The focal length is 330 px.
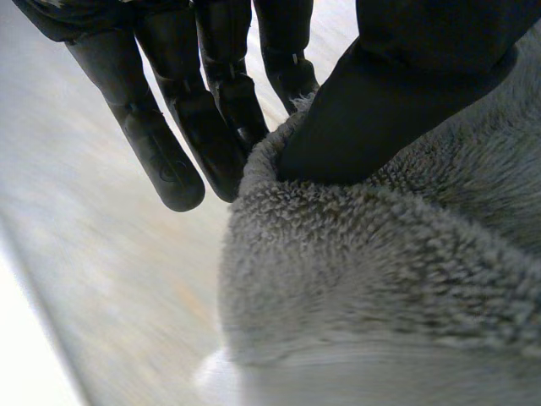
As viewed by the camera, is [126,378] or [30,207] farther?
[30,207]

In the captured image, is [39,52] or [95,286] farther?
[39,52]

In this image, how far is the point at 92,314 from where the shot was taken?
0.57 m

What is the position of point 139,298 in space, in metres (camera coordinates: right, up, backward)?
(-0.229, -0.160, -0.571)

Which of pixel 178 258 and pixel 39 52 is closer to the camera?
pixel 178 258

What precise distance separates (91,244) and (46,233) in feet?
0.34

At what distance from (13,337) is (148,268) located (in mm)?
266

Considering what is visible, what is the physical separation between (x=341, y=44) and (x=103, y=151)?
0.54 m

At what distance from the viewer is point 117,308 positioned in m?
0.57

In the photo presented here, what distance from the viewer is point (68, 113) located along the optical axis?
28.48 inches

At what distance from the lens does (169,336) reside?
543mm

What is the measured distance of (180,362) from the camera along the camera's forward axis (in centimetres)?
52.7

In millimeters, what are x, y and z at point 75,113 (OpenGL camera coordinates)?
(-429, 202, -721)

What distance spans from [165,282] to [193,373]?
15.4 cm

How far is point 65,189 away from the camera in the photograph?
26.15 inches

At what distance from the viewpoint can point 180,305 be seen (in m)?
0.56

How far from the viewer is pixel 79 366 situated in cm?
55.0
